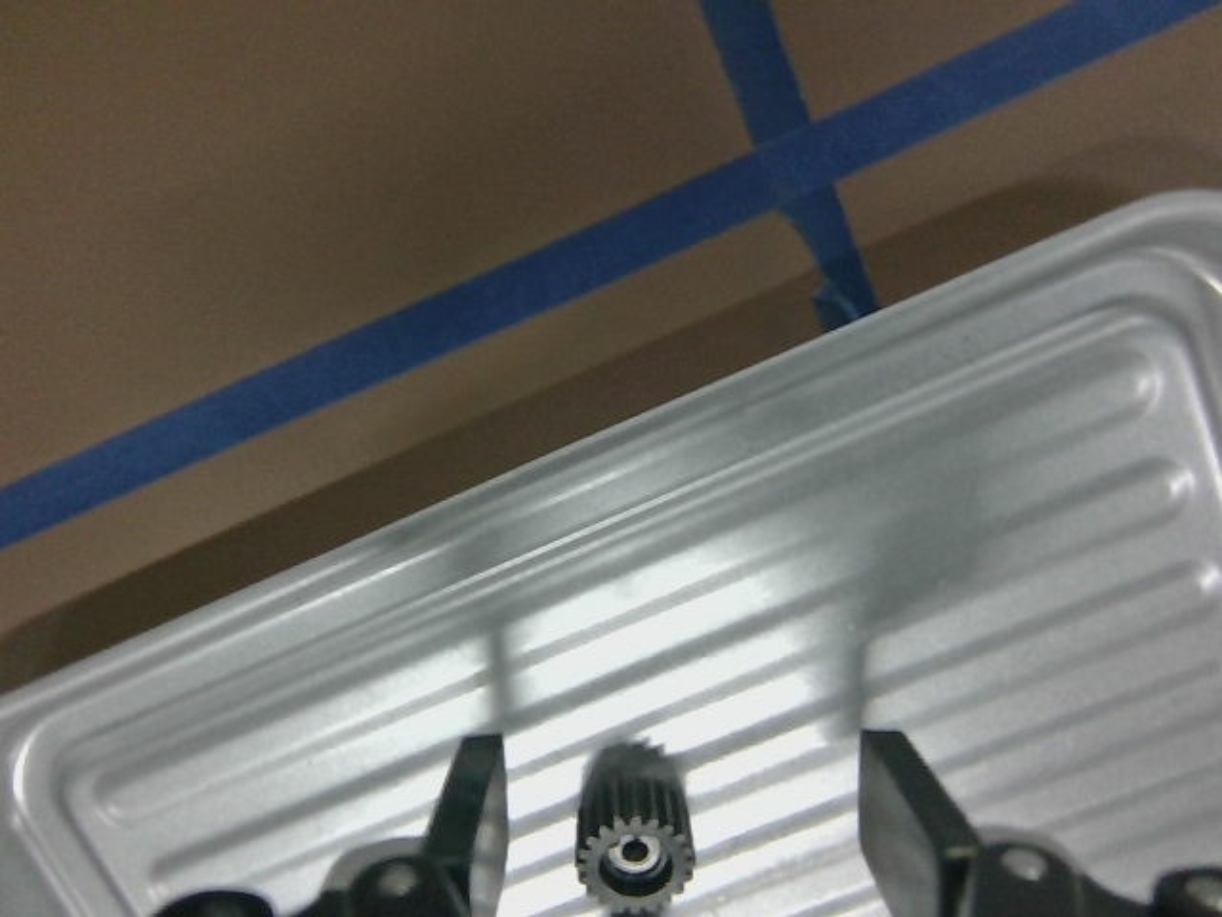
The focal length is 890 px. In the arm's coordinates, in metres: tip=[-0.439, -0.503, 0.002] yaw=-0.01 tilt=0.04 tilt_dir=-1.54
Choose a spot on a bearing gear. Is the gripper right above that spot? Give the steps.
Bearing gear: pixel (634, 841)
Spot straight below the gripper: (677, 760)
Gap right in the picture ≈ -0.008 m
Gap up in the picture ≈ -0.012 m
Picture right, in the arm's axes = (cos(yaw), sin(yaw)) = (cos(-0.01), sin(-0.01)) = (1.000, -0.010)
Picture up, in the arm's axes = (-sin(yaw), cos(yaw)) = (0.010, 1.000)
Move = gap right · picture right + gap up · picture up = -0.008 · (1.000, -0.010) + (-0.012) · (0.010, 1.000) = (-0.008, -0.012) m
Target = tip + move = (-0.439, -0.503) + (-0.008, -0.012) = (-0.447, -0.515) m
Length of the move = √((-0.008)² + (-0.012)²) = 0.014 m
Lined up (within 0.02 m)? 0.014 < 0.02, so yes
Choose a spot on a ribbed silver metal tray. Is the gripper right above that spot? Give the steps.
Ribbed silver metal tray: pixel (995, 533)
Spot straight below the gripper: (677, 760)
Gap right in the picture ≈ 0.058 m
Gap up in the picture ≈ 0.043 m
Picture right, in the arm's axes = (cos(yaw), sin(yaw)) = (cos(-0.01), sin(-0.01)) = (1.000, -0.010)
Picture up, in the arm's axes = (-sin(yaw), cos(yaw)) = (0.010, 1.000)
Move = gap right · picture right + gap up · picture up = 0.058 · (1.000, -0.010) + 0.043 · (0.010, 1.000) = (0.058, 0.042) m
Target = tip + move = (-0.439, -0.503) + (0.058, 0.042) = (-0.381, -0.461) m
Length of the move = √(0.058² + 0.042²) = 0.072 m
Lined up (within 0.02 m)? 0.072 ≥ 0.02, so no
